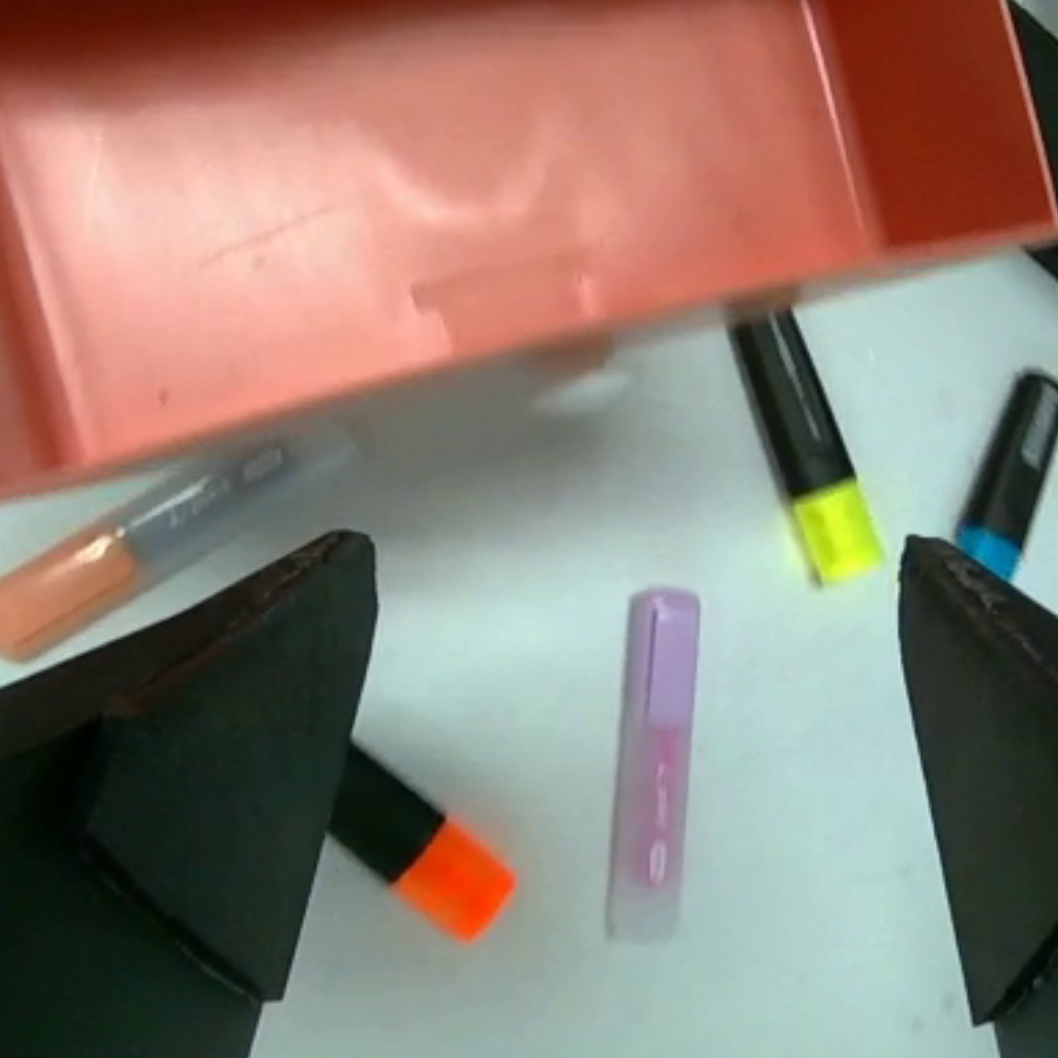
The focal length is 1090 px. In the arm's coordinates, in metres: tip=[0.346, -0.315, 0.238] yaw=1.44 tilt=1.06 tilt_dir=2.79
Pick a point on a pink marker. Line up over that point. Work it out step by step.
Pink marker: pixel (665, 613)
Spot straight below the gripper: (409, 572)
Gap right in the image ≈ 0.084 m
Gap up in the image ≈ -0.013 m
Image right, in the arm's axes = (cos(yaw), sin(yaw)) = (cos(1.44), sin(1.44)) = (0.130, 0.991)
Image up, in the arm's axes = (-sin(yaw), cos(yaw)) = (-0.991, 0.130)
Move = gap right · image right + gap up · image up = 0.084 · (0.130, 0.991) + (-0.013) · (-0.991, 0.130) = (0.024, 0.082) m
Target = tip + move = (0.346, -0.315) + (0.024, 0.082) = (0.370, -0.233) m
Distance to move = √(0.024² + 0.082²) = 0.085 m
Already lined up (within 0.02 m)? 0.085 ≥ 0.02, so no
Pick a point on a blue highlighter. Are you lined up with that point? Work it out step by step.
Blue highlighter: pixel (1012, 475)
Spot straight below the gripper: (409, 572)
Gap right in the image ≈ 0.228 m
Gap up in the image ≈ 0.040 m
Image right, in the arm's axes = (cos(yaw), sin(yaw)) = (cos(1.44), sin(1.44)) = (0.130, 0.991)
Image up, in the arm's axes = (-sin(yaw), cos(yaw)) = (-0.991, 0.130)
Move = gap right · image right + gap up · image up = 0.228 · (0.130, 0.991) + 0.040 · (-0.991, 0.130) = (-0.010, 0.231) m
Target = tip + move = (0.346, -0.315) + (-0.010, 0.231) = (0.336, -0.084) m
Distance to move = √((-0.010)² + 0.231²) = 0.231 m
Lined up (within 0.02 m)? 0.231 ≥ 0.02, so no
